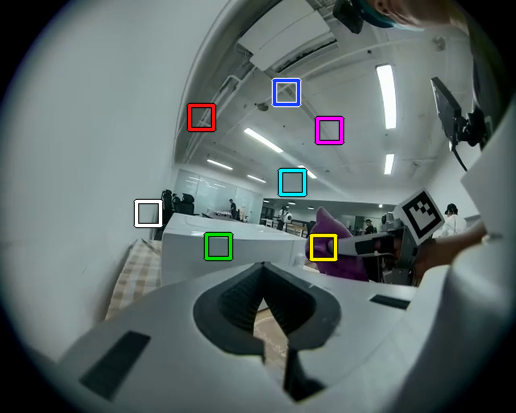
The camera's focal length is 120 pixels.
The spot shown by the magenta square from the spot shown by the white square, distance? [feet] roughly 13.4 ft
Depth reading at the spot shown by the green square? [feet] roughly 0.8 ft
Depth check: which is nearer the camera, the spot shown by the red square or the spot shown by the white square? the spot shown by the white square
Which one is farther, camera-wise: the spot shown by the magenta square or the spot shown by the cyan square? the spot shown by the cyan square
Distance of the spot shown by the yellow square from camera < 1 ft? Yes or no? yes
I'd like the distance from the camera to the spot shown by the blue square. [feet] roughly 5.9 ft
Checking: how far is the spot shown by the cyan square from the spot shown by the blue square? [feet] roughly 14.0 ft
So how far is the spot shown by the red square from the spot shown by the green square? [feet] roughly 9.4 ft
